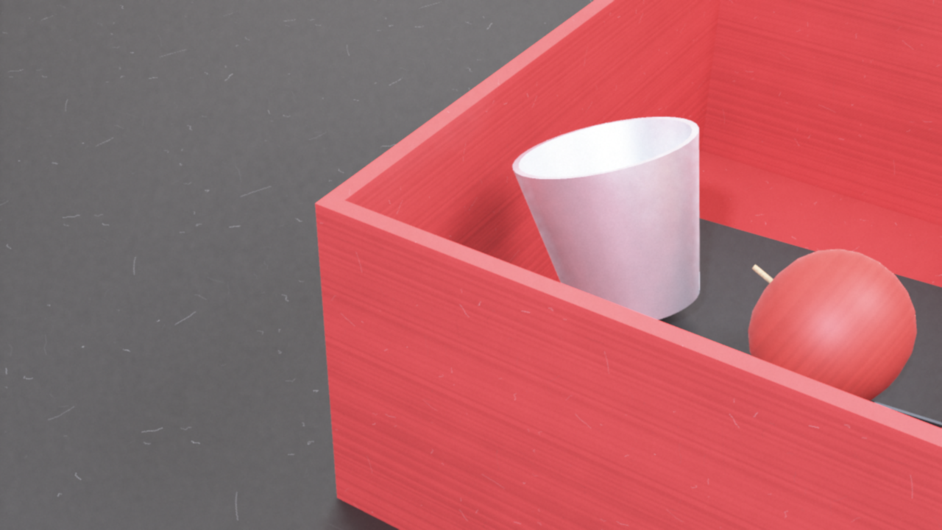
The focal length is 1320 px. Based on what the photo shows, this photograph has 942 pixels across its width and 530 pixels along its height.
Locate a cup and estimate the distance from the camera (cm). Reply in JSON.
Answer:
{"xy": [620, 210], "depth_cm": 56.8}

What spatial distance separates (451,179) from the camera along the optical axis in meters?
0.615

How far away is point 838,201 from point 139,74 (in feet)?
1.687

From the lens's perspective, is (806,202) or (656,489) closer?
(656,489)

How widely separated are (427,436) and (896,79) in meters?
0.399

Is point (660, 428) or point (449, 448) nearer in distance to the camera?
point (660, 428)

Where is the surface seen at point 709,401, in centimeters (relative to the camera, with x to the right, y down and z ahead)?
(8.5, 4.9, 47.4)

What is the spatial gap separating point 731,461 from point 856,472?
48 mm

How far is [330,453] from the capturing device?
2.184 ft

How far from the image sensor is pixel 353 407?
59.7 centimetres

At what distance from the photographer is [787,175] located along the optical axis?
34.37 inches

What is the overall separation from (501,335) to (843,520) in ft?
0.473

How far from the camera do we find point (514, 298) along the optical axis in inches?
19.83

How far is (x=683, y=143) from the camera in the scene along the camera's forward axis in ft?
1.881

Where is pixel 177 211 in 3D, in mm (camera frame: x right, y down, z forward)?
(-186, -34, 842)

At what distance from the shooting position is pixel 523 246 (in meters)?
0.707

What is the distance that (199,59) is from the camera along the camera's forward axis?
3.320 ft

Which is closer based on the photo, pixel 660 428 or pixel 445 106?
pixel 660 428
